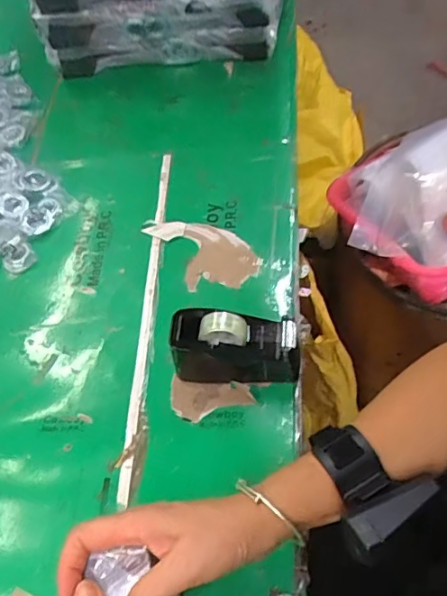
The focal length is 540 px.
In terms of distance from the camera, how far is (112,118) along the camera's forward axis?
0.705 metres

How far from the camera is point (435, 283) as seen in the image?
654 mm

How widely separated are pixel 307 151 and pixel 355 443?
2.337 feet

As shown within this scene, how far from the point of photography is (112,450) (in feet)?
1.560

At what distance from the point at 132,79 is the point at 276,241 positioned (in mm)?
326

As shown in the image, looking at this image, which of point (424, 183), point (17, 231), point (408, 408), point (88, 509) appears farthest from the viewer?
point (424, 183)

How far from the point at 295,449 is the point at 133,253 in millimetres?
279

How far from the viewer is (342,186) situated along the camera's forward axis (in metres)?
0.772

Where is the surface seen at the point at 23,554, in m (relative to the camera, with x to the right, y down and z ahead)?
(-0.170, 0.218, 0.441)

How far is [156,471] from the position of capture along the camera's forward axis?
1.523 feet

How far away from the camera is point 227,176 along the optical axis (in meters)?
0.641

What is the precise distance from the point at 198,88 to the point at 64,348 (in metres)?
0.386

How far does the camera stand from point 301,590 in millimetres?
397

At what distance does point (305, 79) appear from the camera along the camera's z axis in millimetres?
1046

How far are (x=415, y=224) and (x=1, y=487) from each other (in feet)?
1.841

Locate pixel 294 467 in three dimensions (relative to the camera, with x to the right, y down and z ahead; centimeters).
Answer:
(4.9, 11.9, 36.4)

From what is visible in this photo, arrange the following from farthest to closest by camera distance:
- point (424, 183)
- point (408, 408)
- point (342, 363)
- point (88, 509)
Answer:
point (342, 363) > point (424, 183) > point (88, 509) > point (408, 408)

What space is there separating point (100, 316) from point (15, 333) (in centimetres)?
9.1

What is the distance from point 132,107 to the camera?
0.718m

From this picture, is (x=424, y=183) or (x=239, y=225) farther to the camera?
(x=424, y=183)

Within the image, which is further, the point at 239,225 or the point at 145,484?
the point at 239,225

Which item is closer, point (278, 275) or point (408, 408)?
point (408, 408)

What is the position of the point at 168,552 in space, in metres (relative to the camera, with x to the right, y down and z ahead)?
(-0.037, 0.167, 0.339)
